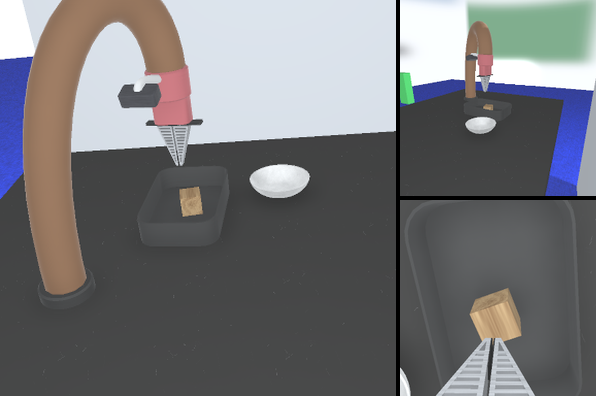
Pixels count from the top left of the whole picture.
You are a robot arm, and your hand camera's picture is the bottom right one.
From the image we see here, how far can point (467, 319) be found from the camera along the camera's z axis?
0.956ft

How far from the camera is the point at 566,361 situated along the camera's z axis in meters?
0.304

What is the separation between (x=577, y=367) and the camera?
10.13 inches

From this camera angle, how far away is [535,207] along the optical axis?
0.243 metres

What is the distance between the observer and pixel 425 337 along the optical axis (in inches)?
12.05

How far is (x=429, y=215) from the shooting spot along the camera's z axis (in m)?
0.252

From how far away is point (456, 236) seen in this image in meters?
0.258

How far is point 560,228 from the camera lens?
248mm

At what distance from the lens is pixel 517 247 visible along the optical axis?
25.8 centimetres
